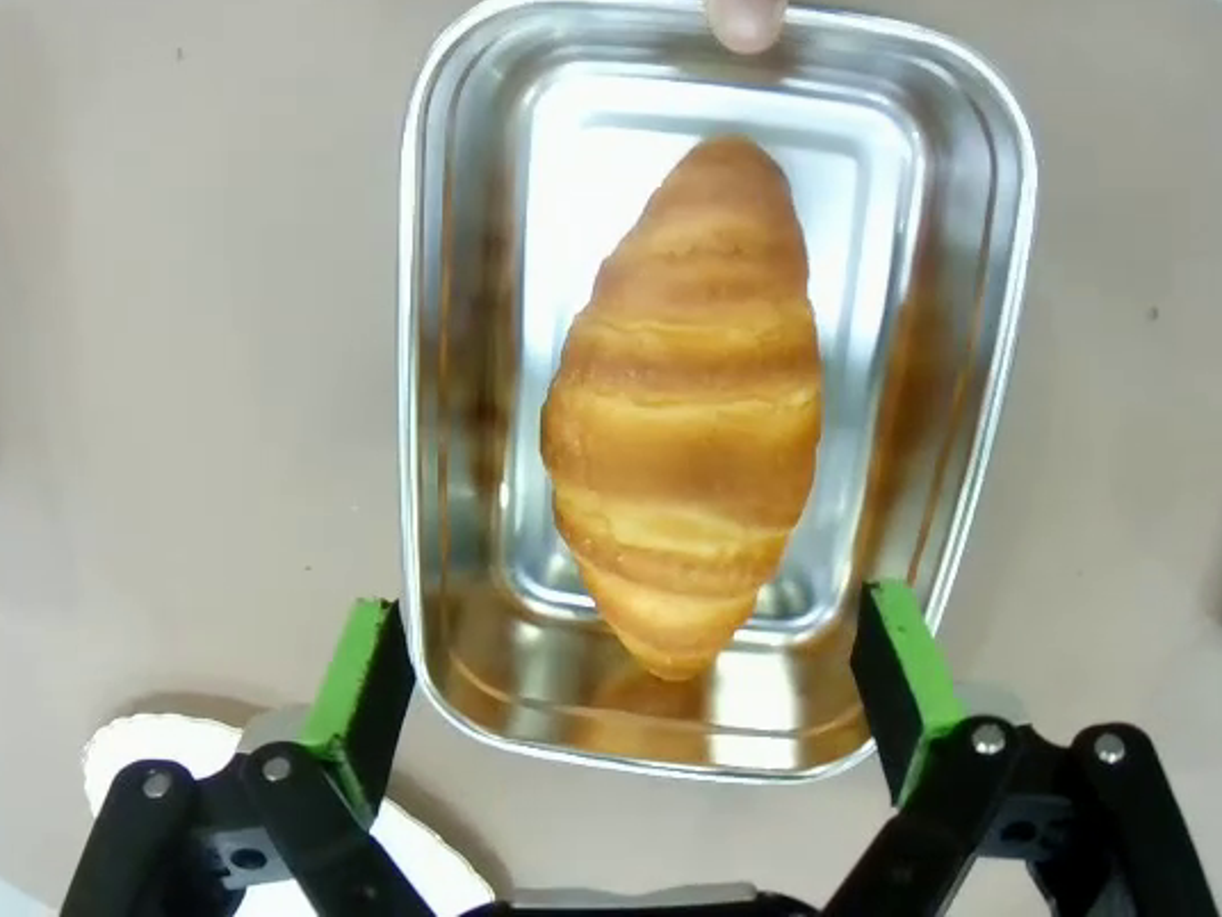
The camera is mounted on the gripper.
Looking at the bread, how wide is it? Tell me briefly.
Somewhere near 0.064 metres.
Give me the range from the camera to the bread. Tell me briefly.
Somewhere near 0.180 metres.
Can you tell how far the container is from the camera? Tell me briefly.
It's about 0.175 metres away.
